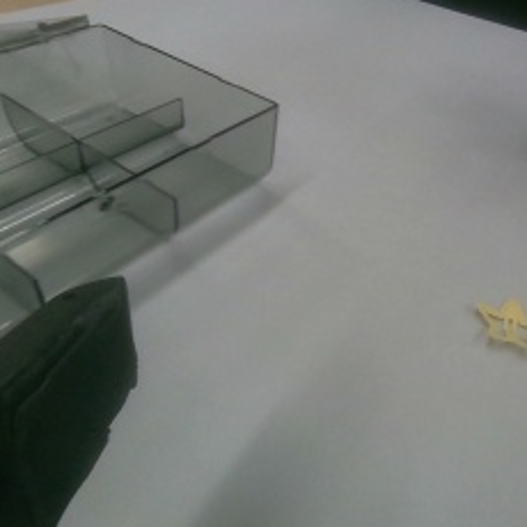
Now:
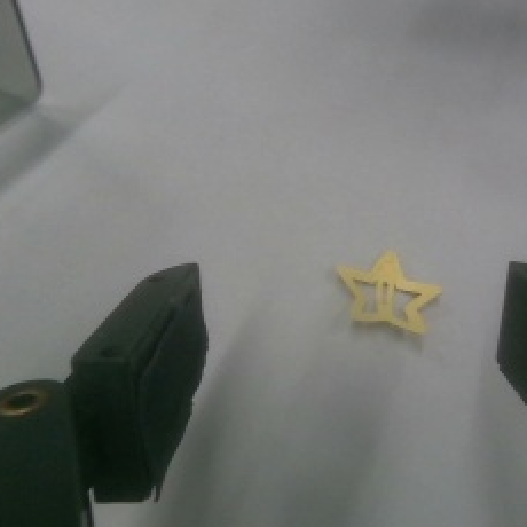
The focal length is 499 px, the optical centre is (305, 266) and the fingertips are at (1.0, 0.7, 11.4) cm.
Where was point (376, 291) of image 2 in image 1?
[504, 324]
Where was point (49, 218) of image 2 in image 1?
[273, 252]
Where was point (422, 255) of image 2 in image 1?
out of view
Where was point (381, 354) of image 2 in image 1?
[509, 366]
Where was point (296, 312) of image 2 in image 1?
[446, 330]
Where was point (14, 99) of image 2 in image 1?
[248, 177]
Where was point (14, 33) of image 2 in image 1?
[268, 136]
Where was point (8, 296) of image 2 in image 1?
[251, 296]
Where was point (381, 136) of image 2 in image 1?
[503, 220]
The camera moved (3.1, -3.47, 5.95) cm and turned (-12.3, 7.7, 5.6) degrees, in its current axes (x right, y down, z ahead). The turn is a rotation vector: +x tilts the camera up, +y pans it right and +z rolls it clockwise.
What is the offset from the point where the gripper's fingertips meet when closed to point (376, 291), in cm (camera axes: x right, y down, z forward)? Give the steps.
Same point in image 1: (504, 324)
Lens distortion: small
Without the rotation = (504, 324) rotated by (12.3, -7.7, -5.6) degrees = (429, 201)
Disparity in y = 201 − 291 = -90 px
Pixels from centre = 201 − 266 = -65 px
Depth = (focal length × move down − pixels from centre × move ahead) ÷ disparity = (499 × (-3.47) − (-65) × 5.95) ÷ (-90) = (-1731.53 − (-386.75)) ÷ (-90) = -1344.78 ÷ (-90) = 14.9 cm
Right of the camera = (x − centre x) × depth ÷ focal length = (376 − 305) × 14.9 ÷ 499 = 2.1 cm
Down from the camera = (y − centre y) × depth ÷ focal length = (291 − 266) × 14.9 ÷ 499 = 0.7 cm
Offset = (right, down, depth) − fingertips = (2.1, 0.7, 14.9) − (1.0, 0.7, 11.4) = (1.1, 0.0, 3.5) cm
Would closing now pinch that exact spot? no
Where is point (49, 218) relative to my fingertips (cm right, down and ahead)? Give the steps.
Same point in image 1: (273, 252)
Lens distortion: small
Without the rotation = (273, 252) rotated by (12.3, -7.7, -5.6) degrees = (196, 148)
Disparity in x = 196 − 49 = 147 px
Pixels from centre = 196 − 305 = -109 px
Depth = (focal length × move right − pixels from centre × move ahead) ÷ disparity = (499 × 3.1 − (-109) × 5.95) ÷ 147 = (1546.9 − (-648.55)) ÷ 147 = 2195.45 ÷ 147 = 14.9 cm
Right of the camera = (x − centre x) × depth ÷ focal length = (49 − 305) × 14.9 ÷ 499 = -7.6 cm
Down from the camera = (y − centre y) × depth ÷ focal length = (218 − 266) × 14.9 ÷ 499 = -1.4 cm
Offset = (right, down, depth) − fingertips = (-7.6, -1.4, 14.9) − (1.0, 0.7, 11.4) = (-8.6, -2.1, 3.5) cm
Would closing now pinch that exact spot? no
